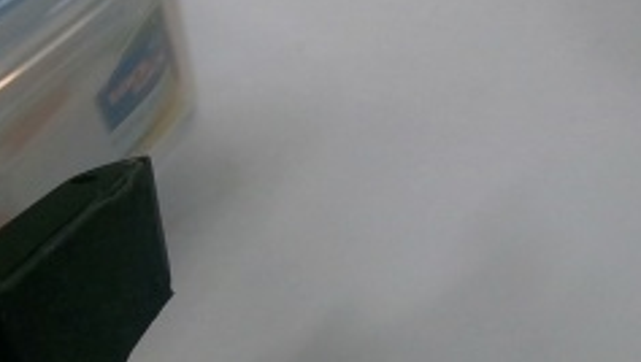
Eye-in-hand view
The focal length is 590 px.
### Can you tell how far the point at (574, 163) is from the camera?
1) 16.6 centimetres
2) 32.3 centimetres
1)

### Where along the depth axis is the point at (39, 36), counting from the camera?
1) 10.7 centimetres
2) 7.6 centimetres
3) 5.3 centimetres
1)

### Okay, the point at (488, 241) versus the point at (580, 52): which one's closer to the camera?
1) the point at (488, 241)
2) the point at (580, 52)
1)

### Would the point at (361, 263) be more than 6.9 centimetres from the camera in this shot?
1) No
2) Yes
2)

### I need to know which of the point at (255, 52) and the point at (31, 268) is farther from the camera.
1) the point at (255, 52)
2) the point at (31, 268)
1)

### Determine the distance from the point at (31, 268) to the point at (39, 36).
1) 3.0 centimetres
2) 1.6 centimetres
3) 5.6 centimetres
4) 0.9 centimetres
3)

